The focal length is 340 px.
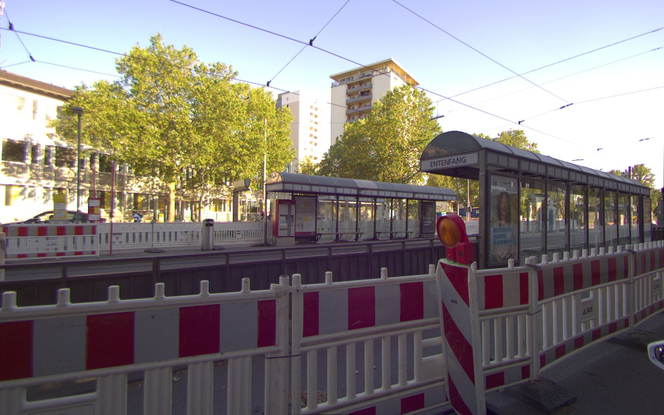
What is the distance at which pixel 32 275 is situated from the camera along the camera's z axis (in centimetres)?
786

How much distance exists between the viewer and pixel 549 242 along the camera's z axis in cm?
338

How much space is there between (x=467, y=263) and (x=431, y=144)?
2.73m

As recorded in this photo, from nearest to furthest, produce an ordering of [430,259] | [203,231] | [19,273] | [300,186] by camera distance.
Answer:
[430,259], [19,273], [203,231], [300,186]

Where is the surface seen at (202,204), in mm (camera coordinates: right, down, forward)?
(-18242, -737, 47161)

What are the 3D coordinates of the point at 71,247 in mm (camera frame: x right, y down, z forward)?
(-7503, 1030, 9695)

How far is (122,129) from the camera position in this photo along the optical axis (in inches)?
1021

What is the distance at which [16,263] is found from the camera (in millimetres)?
2804

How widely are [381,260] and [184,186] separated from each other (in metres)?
35.1

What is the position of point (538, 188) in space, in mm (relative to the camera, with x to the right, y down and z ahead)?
(5036, -516, 8403)

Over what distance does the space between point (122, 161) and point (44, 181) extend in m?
7.47

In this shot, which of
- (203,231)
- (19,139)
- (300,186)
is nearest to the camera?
(203,231)

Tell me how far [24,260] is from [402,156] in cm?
4836

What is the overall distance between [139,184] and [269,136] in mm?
15695

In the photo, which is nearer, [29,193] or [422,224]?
[422,224]

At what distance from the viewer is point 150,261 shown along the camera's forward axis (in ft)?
33.3

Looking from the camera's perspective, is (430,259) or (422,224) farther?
(422,224)

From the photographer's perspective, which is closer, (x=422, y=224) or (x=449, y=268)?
(x=449, y=268)

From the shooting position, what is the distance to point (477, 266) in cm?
676

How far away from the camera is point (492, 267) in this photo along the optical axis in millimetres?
7048

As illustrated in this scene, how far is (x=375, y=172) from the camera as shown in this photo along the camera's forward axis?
46267 millimetres

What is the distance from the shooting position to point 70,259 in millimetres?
3009

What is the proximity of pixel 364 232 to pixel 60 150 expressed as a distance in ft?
103
